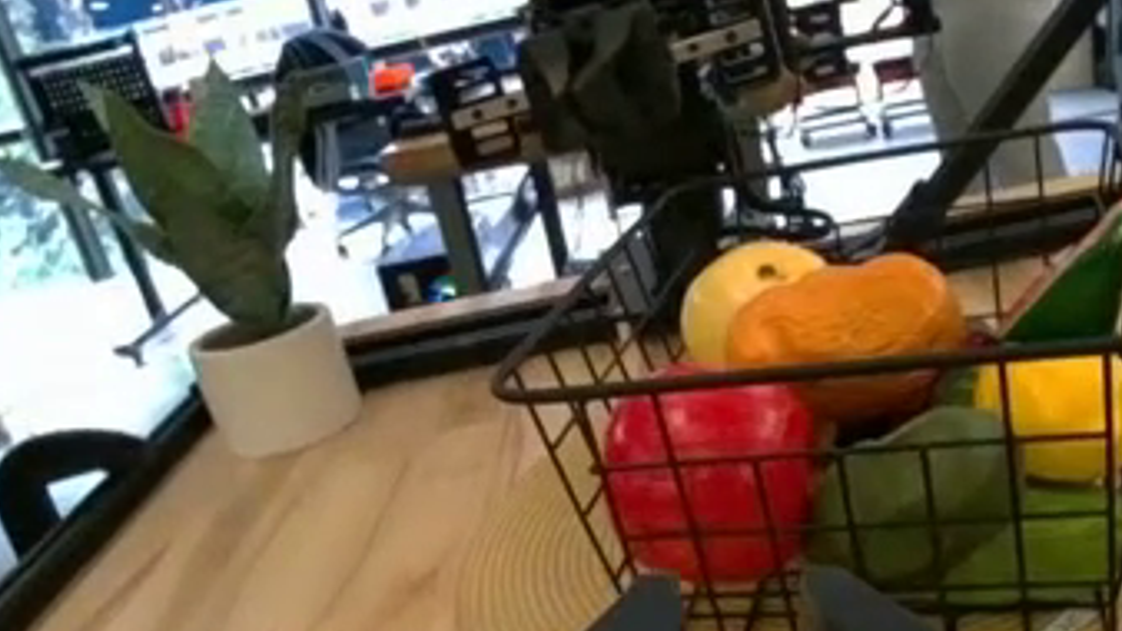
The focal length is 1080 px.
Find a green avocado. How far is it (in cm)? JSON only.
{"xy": [897, 539], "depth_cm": 35.3}
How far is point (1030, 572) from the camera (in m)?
0.35
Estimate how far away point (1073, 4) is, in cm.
68.4
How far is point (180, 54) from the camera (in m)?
4.30
